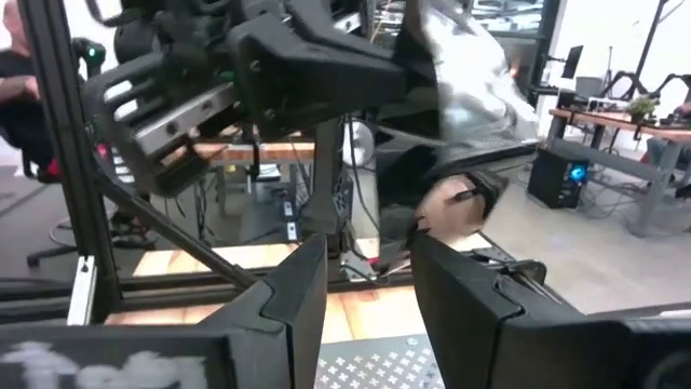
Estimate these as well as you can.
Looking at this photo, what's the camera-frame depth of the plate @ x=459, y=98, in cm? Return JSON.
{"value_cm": 13.7}
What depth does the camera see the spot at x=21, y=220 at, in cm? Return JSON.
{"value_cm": 251.7}
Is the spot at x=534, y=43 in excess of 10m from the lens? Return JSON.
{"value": false}
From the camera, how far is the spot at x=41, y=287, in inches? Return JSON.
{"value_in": 22.6}
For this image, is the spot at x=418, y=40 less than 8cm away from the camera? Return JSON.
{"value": false}
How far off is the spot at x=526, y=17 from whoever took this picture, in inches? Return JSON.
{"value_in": 179.7}
